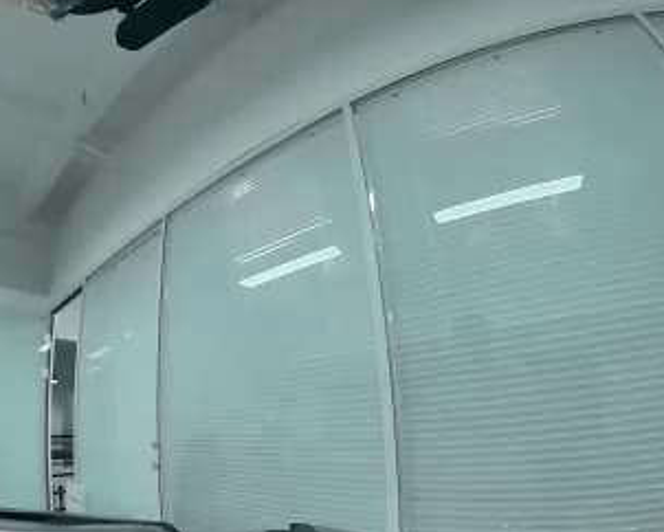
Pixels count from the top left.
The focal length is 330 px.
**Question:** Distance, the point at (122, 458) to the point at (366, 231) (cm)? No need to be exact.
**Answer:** They're about 157 cm apart.

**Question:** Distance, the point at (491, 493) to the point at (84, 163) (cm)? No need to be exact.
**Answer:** They're about 332 cm apart.

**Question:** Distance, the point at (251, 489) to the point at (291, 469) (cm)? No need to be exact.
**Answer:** They're about 19 cm apart.

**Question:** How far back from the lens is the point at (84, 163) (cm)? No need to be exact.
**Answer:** Around 240 cm.

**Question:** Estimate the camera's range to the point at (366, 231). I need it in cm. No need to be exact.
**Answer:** I'd say 104 cm.

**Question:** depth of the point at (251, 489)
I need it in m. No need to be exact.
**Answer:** About 0.91 m from the camera.

